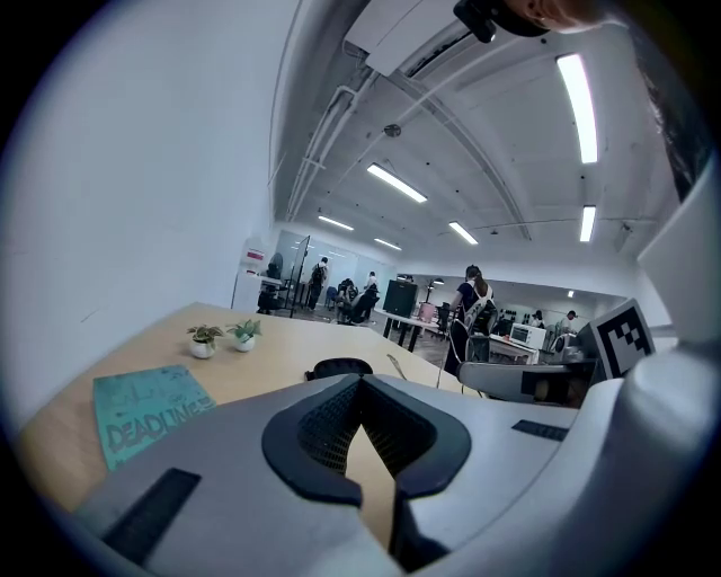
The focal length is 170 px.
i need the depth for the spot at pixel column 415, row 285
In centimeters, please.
232.6 cm
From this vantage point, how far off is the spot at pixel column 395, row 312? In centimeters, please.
242.0 cm
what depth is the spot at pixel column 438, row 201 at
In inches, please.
150.3 in
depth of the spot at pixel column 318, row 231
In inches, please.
207.9 in
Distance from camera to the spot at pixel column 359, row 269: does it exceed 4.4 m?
Yes
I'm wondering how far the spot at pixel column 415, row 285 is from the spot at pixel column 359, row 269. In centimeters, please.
349.2 cm
